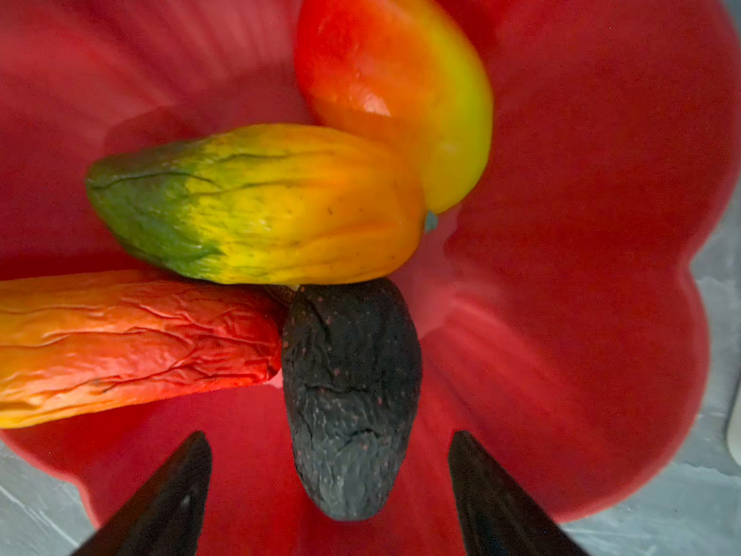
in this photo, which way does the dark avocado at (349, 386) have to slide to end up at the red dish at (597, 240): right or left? right
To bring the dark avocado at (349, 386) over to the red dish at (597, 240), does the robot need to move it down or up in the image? up
